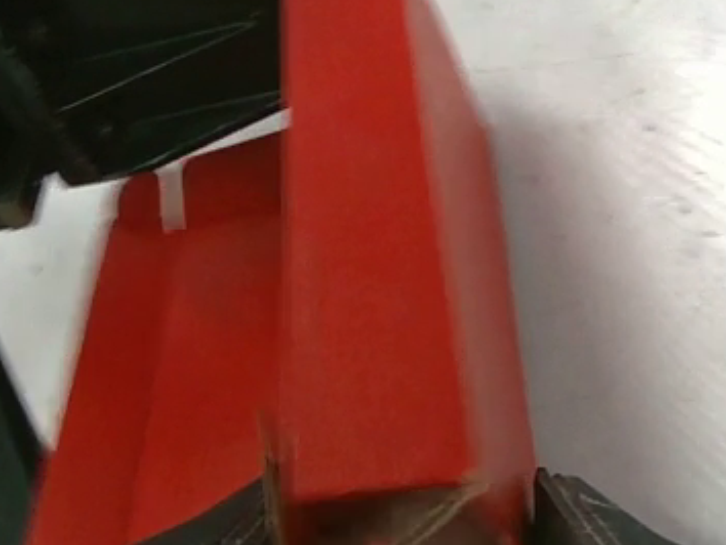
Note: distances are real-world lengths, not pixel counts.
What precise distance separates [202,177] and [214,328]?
45 mm

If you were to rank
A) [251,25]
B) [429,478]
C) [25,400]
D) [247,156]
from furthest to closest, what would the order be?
[25,400] > [247,156] > [251,25] > [429,478]

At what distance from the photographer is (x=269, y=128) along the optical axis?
0.27 metres

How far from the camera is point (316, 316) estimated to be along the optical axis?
0.12 m

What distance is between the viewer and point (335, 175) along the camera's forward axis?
0.13m

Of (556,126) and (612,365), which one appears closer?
(612,365)

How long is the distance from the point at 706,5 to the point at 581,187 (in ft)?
0.18

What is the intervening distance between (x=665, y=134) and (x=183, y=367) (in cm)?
13.5

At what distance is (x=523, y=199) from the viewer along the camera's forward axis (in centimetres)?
21.0

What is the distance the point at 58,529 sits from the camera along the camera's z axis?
186 millimetres

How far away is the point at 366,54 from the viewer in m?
0.14

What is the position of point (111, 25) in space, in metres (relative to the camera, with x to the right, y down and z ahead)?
(-0.054, -0.053, 0.172)

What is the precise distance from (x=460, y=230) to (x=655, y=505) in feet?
0.28

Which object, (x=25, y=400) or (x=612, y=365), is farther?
(x=25, y=400)

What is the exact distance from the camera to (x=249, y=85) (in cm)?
19.2

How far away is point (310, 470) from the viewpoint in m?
0.10

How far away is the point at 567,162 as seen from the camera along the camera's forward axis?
0.20 m

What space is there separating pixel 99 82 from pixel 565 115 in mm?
115

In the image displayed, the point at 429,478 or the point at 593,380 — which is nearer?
the point at 429,478

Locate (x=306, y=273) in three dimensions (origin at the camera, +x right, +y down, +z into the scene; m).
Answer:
(-0.008, 0.000, 0.121)

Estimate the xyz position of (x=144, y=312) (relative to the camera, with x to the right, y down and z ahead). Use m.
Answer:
(-0.059, 0.010, 0.225)

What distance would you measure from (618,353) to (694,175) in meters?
0.04

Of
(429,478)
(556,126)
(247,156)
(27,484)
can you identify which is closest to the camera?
(429,478)
